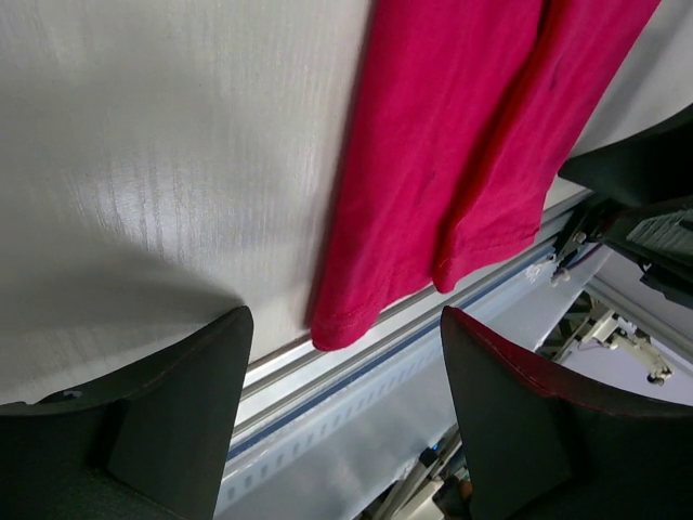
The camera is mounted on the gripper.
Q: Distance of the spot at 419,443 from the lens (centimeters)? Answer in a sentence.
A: The spot at 419,443 is at a depth of 63.7 cm.
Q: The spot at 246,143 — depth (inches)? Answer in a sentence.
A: In camera coordinates, the spot at 246,143 has a depth of 4.3 in.
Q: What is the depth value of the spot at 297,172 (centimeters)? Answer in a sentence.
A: Seen from the camera, the spot at 297,172 lies at a depth of 12.8 cm.
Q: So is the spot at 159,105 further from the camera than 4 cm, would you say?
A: yep
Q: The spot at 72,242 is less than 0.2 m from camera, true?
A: yep
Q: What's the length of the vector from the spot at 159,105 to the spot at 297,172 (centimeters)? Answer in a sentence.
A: The actual distance between the spot at 159,105 and the spot at 297,172 is close to 4.6 cm.
